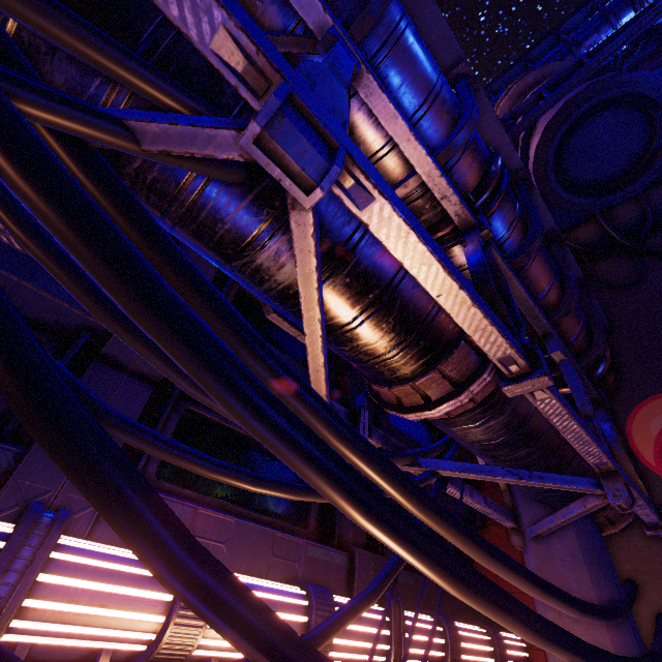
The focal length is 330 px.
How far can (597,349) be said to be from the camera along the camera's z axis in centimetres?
618

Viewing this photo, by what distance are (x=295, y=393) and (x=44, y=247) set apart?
1755 mm

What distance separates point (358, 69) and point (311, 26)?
0.60 m

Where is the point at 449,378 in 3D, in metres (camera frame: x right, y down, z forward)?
(1.10, 0.44, 3.09)

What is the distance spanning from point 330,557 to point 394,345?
14.8 feet

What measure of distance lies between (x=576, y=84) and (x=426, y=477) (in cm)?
599

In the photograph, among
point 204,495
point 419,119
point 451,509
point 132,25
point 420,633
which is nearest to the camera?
point 132,25

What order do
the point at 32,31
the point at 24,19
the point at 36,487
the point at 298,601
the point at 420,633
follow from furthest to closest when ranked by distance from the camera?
the point at 420,633 → the point at 298,601 → the point at 36,487 → the point at 32,31 → the point at 24,19

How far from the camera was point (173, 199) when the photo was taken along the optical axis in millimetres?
2037

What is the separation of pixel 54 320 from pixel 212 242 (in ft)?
11.7

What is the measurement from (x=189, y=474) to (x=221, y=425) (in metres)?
0.91

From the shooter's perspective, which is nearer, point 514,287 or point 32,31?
point 32,31

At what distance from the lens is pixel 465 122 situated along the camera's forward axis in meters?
3.75

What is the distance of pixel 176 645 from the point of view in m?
3.20

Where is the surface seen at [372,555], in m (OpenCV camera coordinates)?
(0.76, 4.07, 5.98)

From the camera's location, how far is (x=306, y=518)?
20.4 ft

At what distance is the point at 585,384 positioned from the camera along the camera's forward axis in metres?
6.16

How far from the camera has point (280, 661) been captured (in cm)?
138

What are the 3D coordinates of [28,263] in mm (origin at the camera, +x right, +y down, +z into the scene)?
(-3781, -847, 4137)

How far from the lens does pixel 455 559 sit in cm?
179

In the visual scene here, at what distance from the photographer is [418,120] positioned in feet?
12.5

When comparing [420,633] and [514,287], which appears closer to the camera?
[514,287]

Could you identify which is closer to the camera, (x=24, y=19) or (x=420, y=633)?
(x=24, y=19)
